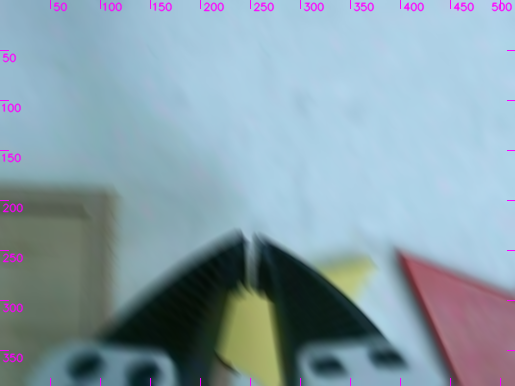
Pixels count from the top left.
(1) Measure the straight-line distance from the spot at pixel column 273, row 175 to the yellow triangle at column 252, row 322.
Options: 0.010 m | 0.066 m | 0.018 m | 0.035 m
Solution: 0.066 m
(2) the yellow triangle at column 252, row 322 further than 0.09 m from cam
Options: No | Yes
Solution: Yes
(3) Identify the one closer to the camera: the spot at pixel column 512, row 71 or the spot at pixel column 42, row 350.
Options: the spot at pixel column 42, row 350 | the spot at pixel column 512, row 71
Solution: the spot at pixel column 512, row 71
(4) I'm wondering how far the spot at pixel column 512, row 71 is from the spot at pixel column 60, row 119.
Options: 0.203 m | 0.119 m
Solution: 0.203 m
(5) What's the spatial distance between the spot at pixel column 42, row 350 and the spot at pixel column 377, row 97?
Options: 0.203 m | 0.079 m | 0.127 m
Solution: 0.203 m
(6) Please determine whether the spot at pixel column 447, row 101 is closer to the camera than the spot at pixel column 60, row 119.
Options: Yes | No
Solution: Yes
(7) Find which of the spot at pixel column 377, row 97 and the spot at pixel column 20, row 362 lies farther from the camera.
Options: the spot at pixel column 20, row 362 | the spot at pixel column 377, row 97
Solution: the spot at pixel column 20, row 362
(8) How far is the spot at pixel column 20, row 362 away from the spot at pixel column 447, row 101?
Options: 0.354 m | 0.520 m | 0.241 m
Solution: 0.241 m
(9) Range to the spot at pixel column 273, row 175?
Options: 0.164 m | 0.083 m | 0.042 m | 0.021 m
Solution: 0.164 m
